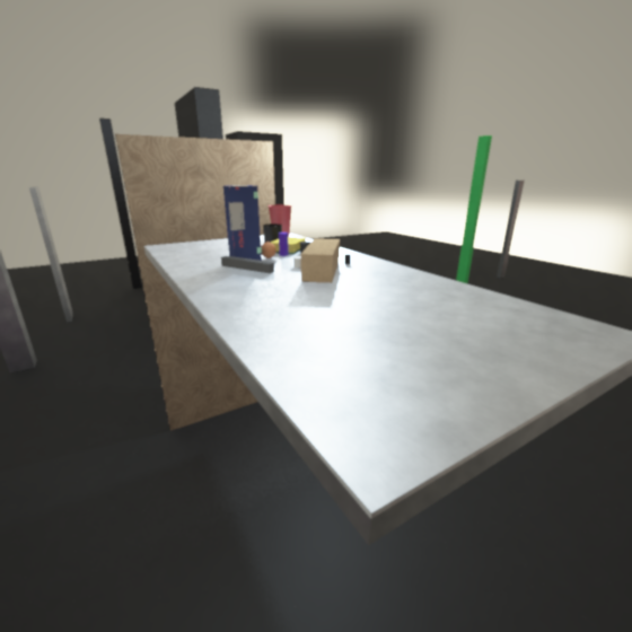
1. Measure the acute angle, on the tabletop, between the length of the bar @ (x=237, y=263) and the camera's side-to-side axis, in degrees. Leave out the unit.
29
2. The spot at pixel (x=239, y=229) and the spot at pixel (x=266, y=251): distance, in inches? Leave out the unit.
4
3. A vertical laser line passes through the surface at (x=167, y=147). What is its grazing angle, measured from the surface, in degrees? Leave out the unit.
0
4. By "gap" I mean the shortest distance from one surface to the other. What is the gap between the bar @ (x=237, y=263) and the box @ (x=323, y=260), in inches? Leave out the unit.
3
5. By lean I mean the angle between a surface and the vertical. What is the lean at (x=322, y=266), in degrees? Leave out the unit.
0
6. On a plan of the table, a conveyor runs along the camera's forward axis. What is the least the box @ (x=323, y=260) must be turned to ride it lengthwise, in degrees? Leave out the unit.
8
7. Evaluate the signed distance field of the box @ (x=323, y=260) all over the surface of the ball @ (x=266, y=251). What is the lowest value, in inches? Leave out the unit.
4
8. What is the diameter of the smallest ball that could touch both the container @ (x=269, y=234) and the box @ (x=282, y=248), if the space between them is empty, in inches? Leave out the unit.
5
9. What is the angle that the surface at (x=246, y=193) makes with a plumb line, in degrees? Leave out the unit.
0
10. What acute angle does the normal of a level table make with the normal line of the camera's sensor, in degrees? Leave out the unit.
68
